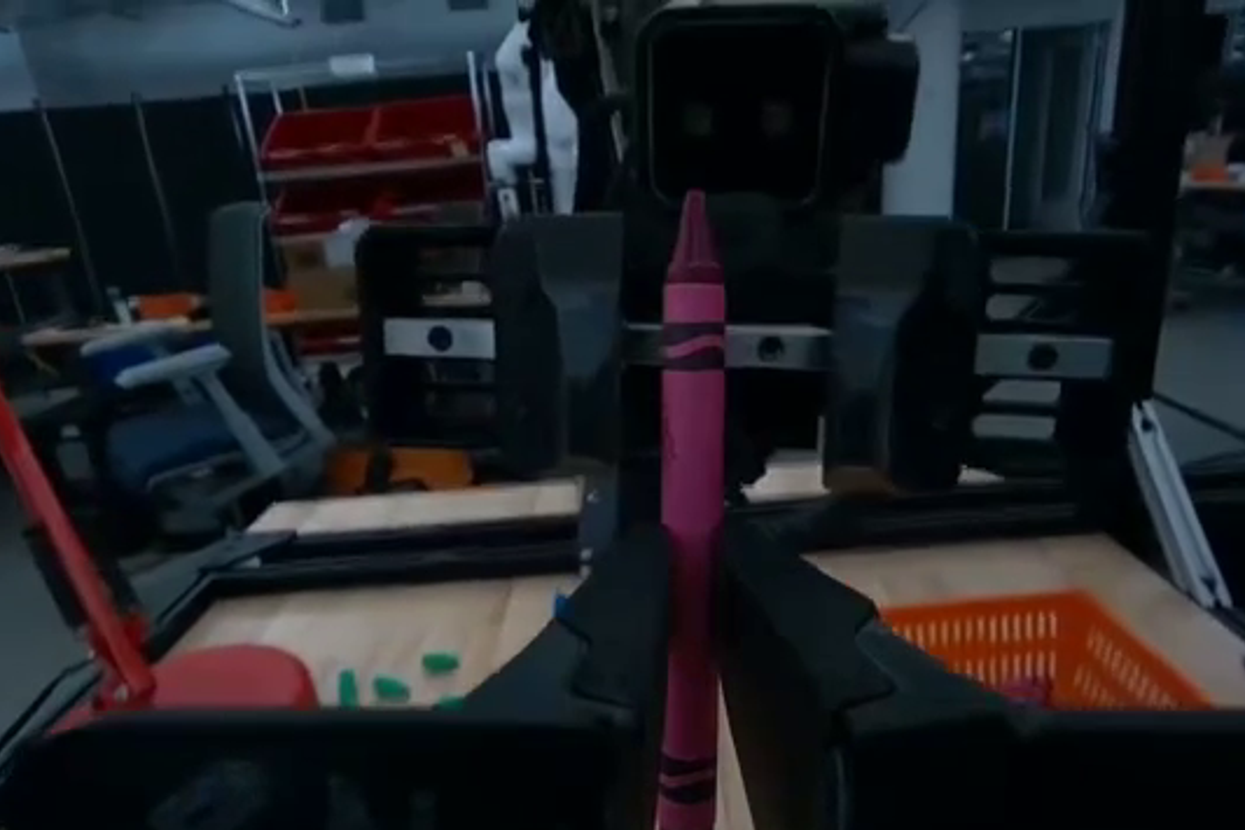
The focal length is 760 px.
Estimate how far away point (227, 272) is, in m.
2.099
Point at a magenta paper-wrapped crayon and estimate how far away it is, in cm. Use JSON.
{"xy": [694, 277], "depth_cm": 10.1}
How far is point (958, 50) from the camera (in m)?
4.916
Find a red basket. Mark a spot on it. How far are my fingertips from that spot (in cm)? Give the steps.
Where the fingertips would meet: at (705, 560), depth ≈ 11.0 cm
Red basket: at (316, 139), depth ≈ 358.9 cm
Ahead = object depth − fingertip depth = 358.9 − 11.0 = 347.9 cm
Right of the fingertips ≈ -153.3 cm
Down from the fingertips ≈ -139.5 cm
Total distance = √(ahead² + right² + down²) = √(347.9² + (-153.3)² + (-139.5)²) = 405.0 cm
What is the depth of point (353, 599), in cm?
60.0
